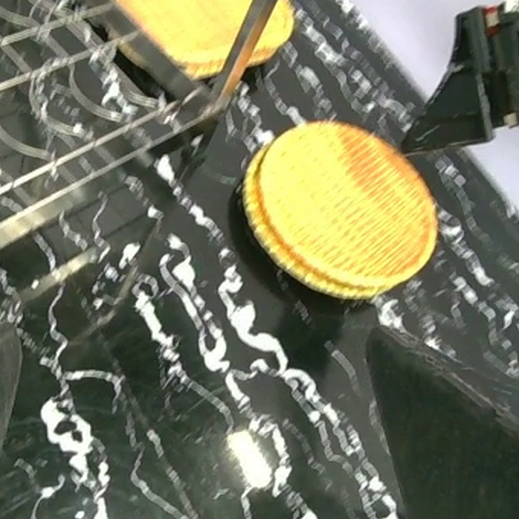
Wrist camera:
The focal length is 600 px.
> Determine the left-right offset of the round woven plate at (341, 208) from the fingertips.
A. 0.129m to the right
B. 0.129m to the left
A
> How far is the round woven plate at (341, 208) from where the picture was taken?
A. 1.883m
B. 0.310m
C. 1.032m
D. 0.566m
D
